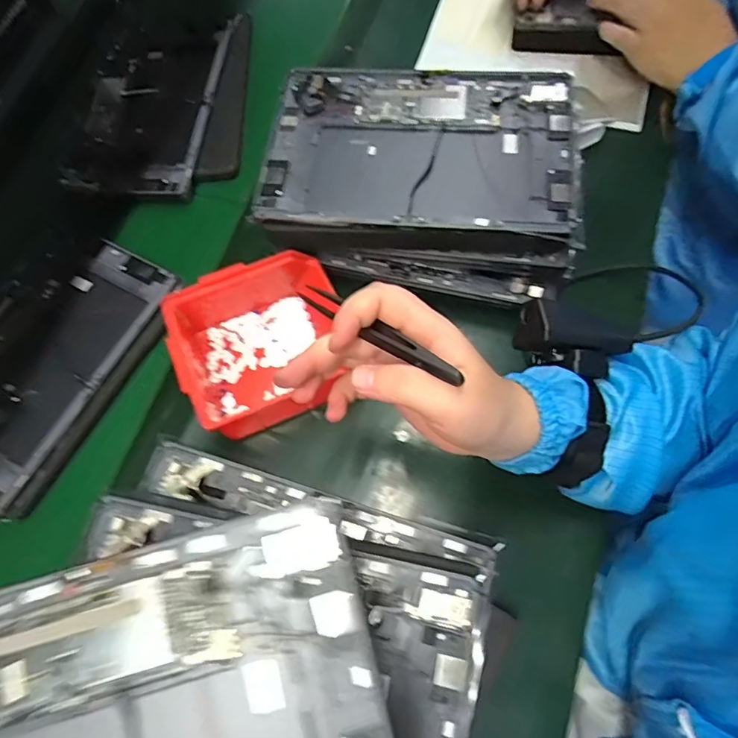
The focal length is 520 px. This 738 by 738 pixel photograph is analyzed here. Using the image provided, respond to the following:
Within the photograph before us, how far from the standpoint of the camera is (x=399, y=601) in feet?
1.045

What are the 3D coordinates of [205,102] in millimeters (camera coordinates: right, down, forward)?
(-177, -288, 557)

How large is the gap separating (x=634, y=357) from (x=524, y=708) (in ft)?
0.883

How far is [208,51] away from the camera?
1.920 feet

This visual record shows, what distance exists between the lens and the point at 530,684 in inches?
15.29

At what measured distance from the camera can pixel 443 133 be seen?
0.432m

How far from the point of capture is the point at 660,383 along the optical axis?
0.321 meters

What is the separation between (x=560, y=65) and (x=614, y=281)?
259 mm

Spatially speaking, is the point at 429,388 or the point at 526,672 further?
the point at 526,672

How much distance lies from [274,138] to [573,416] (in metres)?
0.339

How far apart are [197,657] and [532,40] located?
2.042ft

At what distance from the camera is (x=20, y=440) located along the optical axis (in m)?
0.445

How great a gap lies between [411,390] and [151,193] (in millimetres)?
415

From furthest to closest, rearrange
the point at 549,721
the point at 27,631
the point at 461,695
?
the point at 549,721, the point at 461,695, the point at 27,631

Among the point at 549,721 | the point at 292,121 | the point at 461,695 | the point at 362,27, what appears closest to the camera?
the point at 461,695

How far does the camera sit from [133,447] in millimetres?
446

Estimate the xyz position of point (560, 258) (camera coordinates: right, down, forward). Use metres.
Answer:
(0.152, -0.088, 0.410)

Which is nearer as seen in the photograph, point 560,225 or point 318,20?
point 560,225

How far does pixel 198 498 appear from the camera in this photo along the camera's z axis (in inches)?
14.85

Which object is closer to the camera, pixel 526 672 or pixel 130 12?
pixel 526 672

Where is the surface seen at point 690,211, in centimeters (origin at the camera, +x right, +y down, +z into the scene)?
(35.4, -17.4, 56.8)

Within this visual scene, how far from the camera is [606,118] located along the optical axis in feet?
1.673

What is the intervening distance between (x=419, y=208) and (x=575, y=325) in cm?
16.1
